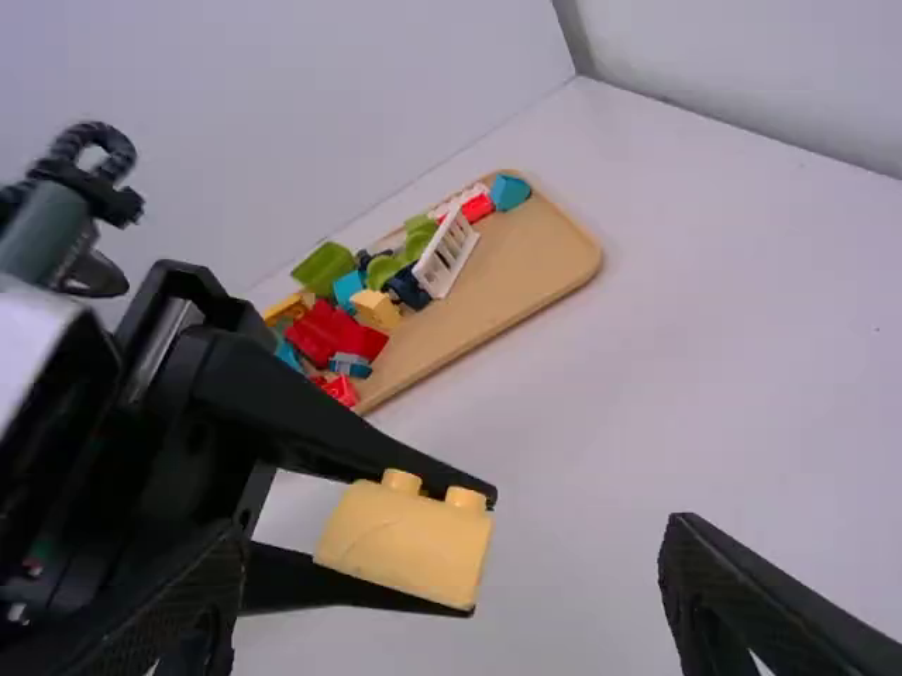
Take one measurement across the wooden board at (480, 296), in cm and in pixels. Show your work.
Physical span ≈ 26.1 cm
Edge pixels: (361, 399), (569, 220)
Apparent span = √((569 - 361)² + (399 - 220)²) = 274 px
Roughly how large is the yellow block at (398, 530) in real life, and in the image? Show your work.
Physical span ≈ 3.5 cm
Edge pixels: (335, 511), (485, 556)
Apparent span = √((485 - 335)² + (556 - 511)²) = 157 px
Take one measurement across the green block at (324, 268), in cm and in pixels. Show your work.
Physical span ≈ 6.5 cm
Edge pixels: (307, 289), (343, 247)
Apparent span = √((343 - 307)² + (289 - 247)²) = 55 px
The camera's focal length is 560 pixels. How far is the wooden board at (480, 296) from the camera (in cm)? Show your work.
Distance = focal length × physical span / apparent span = 560 × 26.1 / 274 = 53.3 cm
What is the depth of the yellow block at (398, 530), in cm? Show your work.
Distance = focal length × physical span / apparent span = 560 × 3.5 / 157 = 12.5 cm
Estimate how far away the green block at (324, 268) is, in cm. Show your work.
Distance = focal length × physical span / apparent span = 560 × 6.5 / 55 = 66.2 cm
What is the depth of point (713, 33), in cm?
51.5
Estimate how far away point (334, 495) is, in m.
0.433
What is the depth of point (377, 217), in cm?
76.1
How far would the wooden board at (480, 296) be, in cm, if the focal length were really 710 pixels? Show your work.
Distance = focal length × physical span / apparent span = 710 × 26.1 / 274 = 67.6 cm
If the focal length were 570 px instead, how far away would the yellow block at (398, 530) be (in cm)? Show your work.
Distance = focal length × physical span / apparent span = 570 × 3.5 / 157 = 12.7 cm
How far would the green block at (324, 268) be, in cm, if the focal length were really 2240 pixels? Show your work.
Distance = focal length × physical span / apparent span = 2240 × 6.5 / 55 = 264.7 cm
